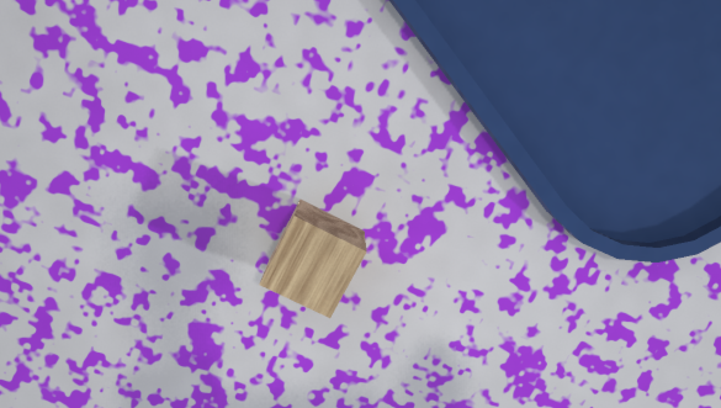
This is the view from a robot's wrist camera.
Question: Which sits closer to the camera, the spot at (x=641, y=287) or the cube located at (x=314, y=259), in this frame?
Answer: The cube located at (x=314, y=259)

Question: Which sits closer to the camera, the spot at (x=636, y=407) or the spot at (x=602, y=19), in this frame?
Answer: The spot at (x=602, y=19)

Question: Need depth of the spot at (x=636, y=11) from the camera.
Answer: 24.0 centimeters

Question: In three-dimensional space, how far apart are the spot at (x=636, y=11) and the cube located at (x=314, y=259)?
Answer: 16.1 centimeters

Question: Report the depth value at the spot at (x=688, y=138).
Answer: 25.1 centimeters

